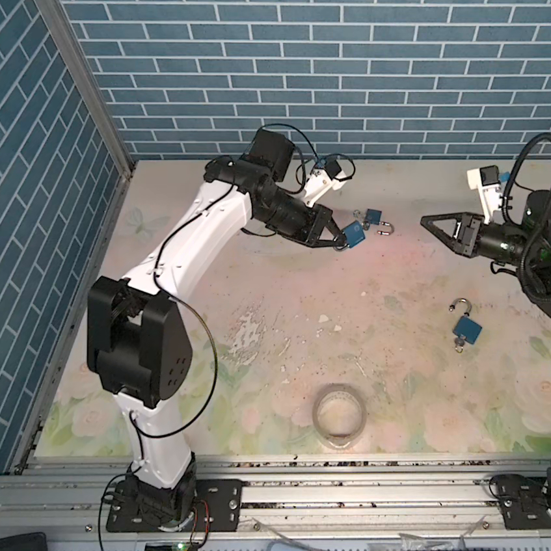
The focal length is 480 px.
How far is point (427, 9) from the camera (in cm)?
95.2
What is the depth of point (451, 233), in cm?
110.5
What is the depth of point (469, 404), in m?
0.859
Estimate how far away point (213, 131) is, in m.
1.187
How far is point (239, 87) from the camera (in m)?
1.094
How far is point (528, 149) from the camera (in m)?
0.694
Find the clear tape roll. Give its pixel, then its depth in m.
(339, 410), 0.848 m
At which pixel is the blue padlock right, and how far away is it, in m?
(466, 329), 0.942 m
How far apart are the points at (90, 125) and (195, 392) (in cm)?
66.2
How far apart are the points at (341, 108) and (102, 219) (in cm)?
64.5
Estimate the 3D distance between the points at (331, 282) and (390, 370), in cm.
22.0
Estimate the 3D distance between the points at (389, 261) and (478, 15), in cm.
53.8
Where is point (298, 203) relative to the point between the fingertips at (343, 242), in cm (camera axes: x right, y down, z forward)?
-7.2, -6.6, -7.2
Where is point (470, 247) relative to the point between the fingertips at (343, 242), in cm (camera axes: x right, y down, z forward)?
19.1, 0.1, -9.2
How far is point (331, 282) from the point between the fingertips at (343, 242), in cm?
22.4
